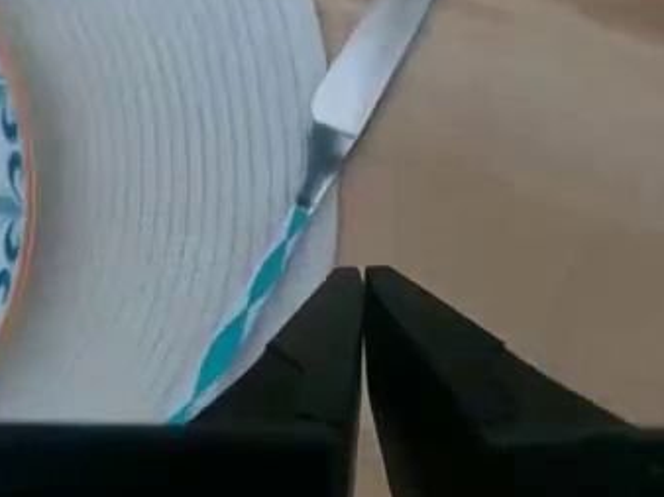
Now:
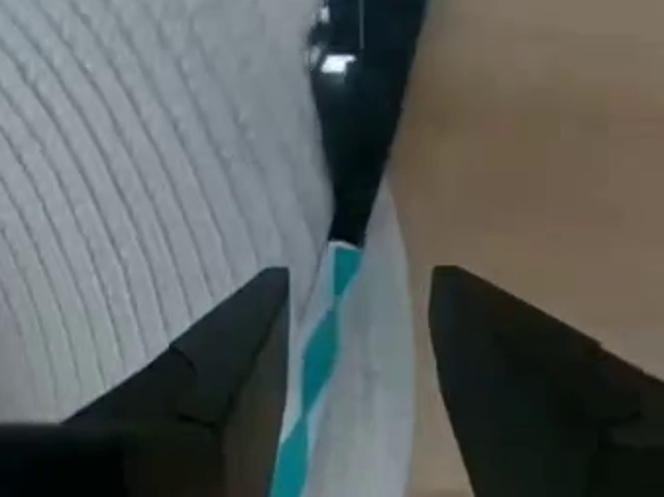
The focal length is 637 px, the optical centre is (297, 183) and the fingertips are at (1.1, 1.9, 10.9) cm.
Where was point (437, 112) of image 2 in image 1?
[377, 150]
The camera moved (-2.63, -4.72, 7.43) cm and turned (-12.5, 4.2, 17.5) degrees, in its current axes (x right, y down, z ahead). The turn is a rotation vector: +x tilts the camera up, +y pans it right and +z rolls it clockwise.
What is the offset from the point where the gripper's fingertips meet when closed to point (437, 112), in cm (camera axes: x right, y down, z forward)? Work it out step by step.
Same point in image 1: (377, 150)
Lens distortion: small
Corrected for the turn = (377, 150) rotated by (12.5, -4.2, -17.5) degrees = (297, -7)
Shift in x = 297 − 437 = -140 px
Pixels from centre = 297 − 297 = 0 px
Depth = (focal length × move right − pixels from centre × move ahead) ÷ shift = (637 × (-2.63) − 0 × 7.43) ÷ (-140) = (-1675.31 − 0) ÷ (-140) = -1675.31 ÷ (-140) = 12.0 cm
Right of the camera = (x − centre x) × depth ÷ focal length = (437 − 297) × 12.0 ÷ 637 = 2.6 cm
Down from the camera = (y − centre y) × depth ÷ focal length = (112 − 183) × 12.0 ÷ 637 = -1.3 cm
From the fingertips = (right, down, depth) − fingertips = (2.6, -1.3, 12.0) − (1.1, 1.9, 10.9) = (1.5, -3.2, 1.1) cm
Would closing now pinch that exact spot? no
